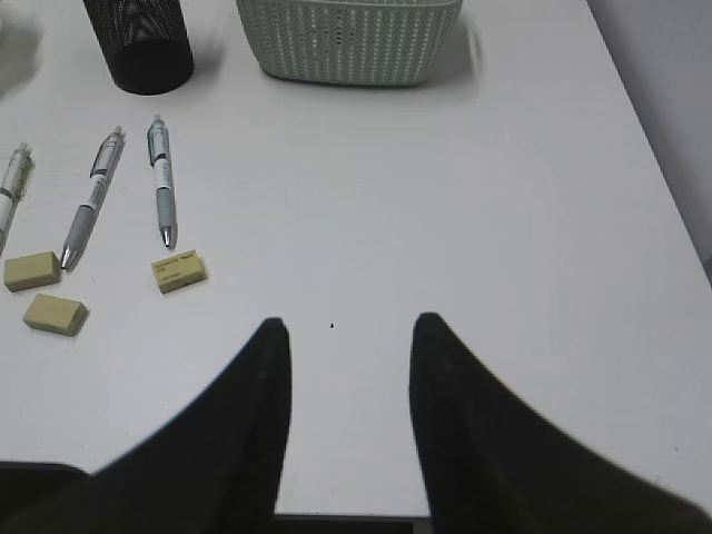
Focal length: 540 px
Prompt: Find any basket. Give the pixel, then the depth in cm. Write "can't see it" for anything that's not in the picture.
Response: column 349, row 40, 47 cm

Prompt: Point to any pens. Write "can't see it" for anything that's not in the picture.
Response: column 160, row 179

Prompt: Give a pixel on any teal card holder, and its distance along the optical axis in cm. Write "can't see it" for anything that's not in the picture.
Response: can't see it

